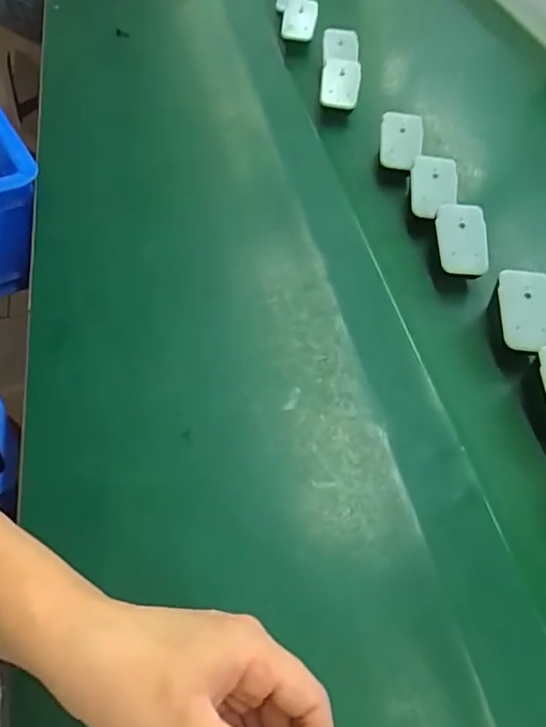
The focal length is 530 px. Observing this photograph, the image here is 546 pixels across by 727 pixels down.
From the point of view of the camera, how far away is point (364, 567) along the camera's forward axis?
0.331m

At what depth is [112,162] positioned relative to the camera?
102.5 cm

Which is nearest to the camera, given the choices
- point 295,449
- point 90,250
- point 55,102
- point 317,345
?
point 295,449

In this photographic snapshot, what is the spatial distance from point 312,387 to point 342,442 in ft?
0.164

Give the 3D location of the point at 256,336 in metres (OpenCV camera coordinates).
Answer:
(-0.013, -0.022, 0.427)

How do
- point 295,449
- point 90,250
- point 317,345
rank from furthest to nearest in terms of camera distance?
point 90,250 → point 317,345 → point 295,449

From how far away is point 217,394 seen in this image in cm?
39.1

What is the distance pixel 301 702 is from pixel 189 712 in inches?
1.95

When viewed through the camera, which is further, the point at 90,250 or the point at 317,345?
the point at 90,250

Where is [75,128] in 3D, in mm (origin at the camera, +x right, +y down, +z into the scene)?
(-359, -428, 970)

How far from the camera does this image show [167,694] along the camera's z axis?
0.644 ft

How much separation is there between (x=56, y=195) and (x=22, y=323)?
1.090ft

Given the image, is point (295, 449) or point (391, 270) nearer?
point (295, 449)

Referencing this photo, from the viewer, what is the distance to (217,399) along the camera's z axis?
1.277 ft

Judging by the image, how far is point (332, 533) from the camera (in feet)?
1.101

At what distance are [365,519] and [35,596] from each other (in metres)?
0.199

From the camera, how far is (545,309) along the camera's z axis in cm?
41.3

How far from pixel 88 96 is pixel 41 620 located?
87.3 cm

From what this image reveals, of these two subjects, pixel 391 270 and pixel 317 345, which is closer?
pixel 317 345

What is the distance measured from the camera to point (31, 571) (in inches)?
9.12

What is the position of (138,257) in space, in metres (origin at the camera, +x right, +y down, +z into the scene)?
(-0.322, -0.253, 1.274)

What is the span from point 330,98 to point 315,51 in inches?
5.47

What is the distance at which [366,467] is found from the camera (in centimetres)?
36.0
